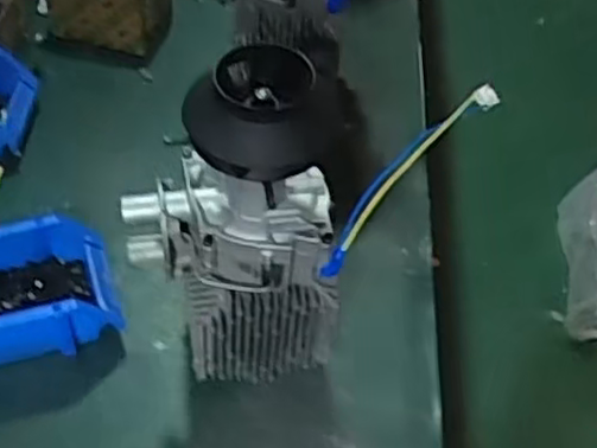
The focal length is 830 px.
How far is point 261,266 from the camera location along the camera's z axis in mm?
617

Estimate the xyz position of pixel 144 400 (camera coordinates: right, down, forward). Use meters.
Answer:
(-0.143, 0.163, 0.762)

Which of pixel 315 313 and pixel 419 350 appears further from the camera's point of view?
pixel 419 350

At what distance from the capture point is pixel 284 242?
60.7cm

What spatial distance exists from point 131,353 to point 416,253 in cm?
31.6

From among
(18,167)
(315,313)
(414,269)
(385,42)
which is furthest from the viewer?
(385,42)

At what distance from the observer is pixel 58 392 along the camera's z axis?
770mm

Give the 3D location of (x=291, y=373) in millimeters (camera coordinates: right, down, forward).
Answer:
(-7, 136, 754)

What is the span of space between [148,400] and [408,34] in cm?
74.3

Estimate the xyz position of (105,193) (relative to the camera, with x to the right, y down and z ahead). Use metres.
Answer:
(-0.233, -0.036, 0.986)

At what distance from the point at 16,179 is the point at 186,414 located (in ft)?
1.28

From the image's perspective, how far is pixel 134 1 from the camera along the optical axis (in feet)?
3.34

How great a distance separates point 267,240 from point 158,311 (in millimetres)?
241

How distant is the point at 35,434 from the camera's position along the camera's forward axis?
0.74 meters

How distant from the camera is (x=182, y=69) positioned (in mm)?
1039

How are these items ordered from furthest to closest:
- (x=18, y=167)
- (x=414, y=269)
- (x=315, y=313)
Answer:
(x=18, y=167) → (x=414, y=269) → (x=315, y=313)

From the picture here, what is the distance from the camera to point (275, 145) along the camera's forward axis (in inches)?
21.15

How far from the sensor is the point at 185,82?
1029mm

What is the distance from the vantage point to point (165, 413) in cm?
75.2

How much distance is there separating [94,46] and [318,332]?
59.7 centimetres

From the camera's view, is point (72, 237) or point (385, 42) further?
point (385, 42)

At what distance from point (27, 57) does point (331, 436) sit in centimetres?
65.8

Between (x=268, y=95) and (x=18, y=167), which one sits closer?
(x=268, y=95)
